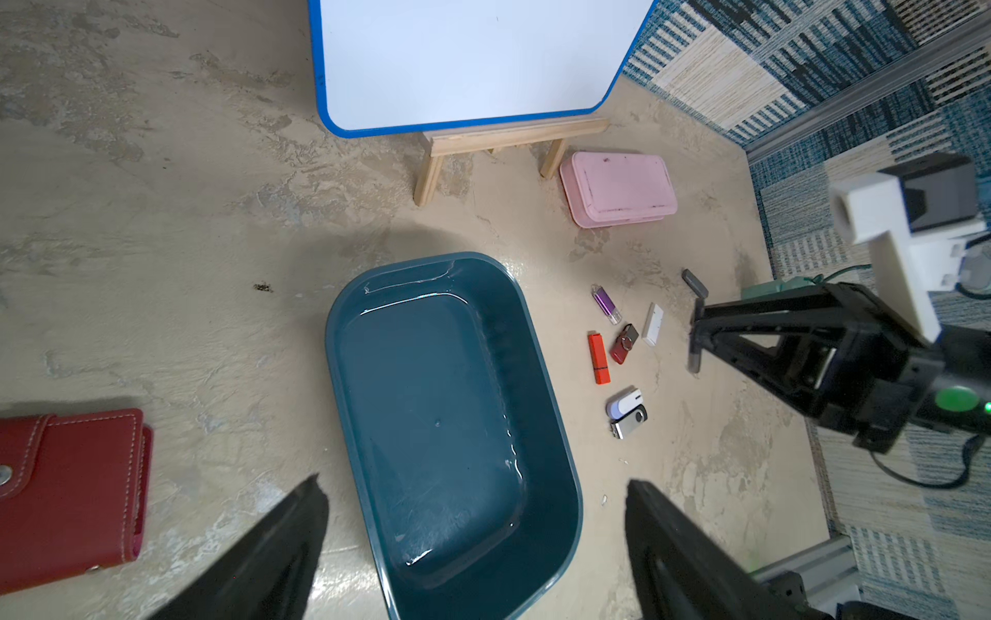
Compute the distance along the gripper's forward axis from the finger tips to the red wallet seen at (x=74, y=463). 6.8 centimeters
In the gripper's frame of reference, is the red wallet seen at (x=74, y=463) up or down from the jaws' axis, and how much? Down: 7.1 centimeters
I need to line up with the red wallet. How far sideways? Left: 22.2 centimeters
